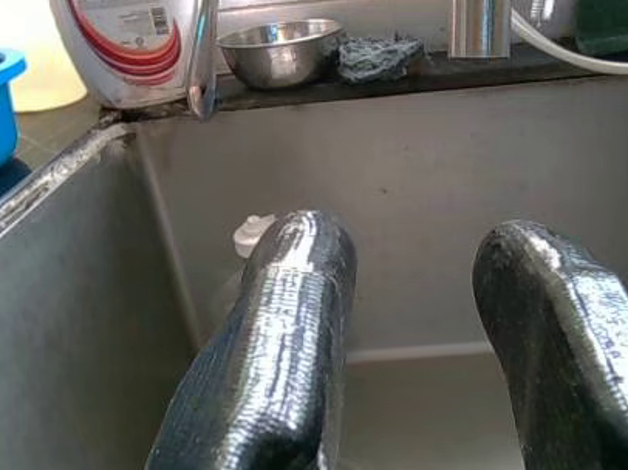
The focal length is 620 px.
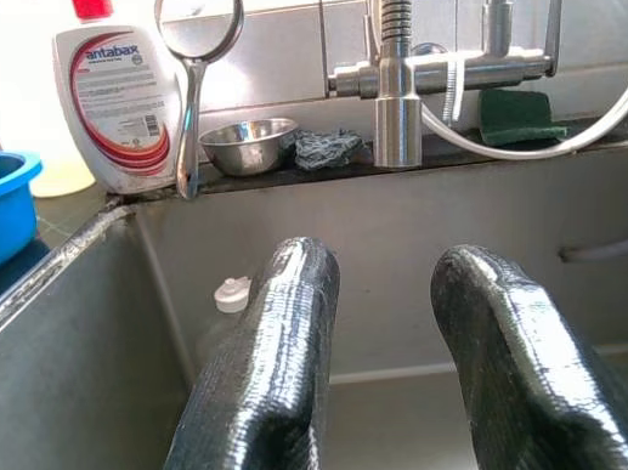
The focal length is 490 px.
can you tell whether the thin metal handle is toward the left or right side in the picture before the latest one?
left

